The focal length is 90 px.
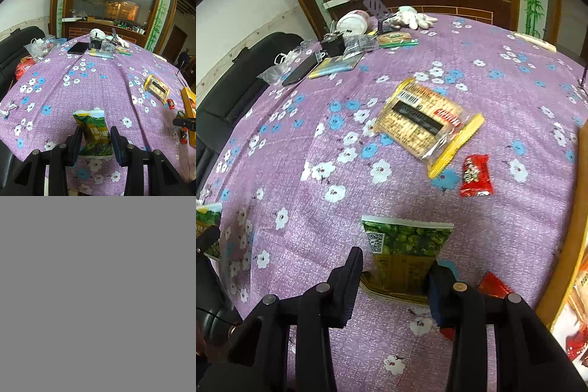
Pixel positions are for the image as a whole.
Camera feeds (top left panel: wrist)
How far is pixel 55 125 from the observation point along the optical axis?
0.16 meters

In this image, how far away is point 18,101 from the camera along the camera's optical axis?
17.8cm

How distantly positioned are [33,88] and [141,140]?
0.30 metres

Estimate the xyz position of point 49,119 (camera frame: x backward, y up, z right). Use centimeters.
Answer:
(-16.8, -4.4, -9.9)

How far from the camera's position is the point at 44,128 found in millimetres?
152

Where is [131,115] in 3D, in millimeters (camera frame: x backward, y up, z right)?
(-209, -42, 80)

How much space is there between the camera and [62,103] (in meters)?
0.20

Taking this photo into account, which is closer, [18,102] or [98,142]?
[98,142]

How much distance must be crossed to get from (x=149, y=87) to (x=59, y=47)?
0.44 m

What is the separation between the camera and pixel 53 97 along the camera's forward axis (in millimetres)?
205

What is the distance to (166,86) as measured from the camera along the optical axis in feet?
0.88

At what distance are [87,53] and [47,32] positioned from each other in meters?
1.46

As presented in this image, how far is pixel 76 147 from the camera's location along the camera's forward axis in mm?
76

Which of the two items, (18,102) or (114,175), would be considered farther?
(18,102)

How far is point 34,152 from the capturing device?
5.6 cm

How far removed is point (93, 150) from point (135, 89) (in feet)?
0.68

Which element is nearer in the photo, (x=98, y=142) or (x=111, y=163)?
(x=98, y=142)
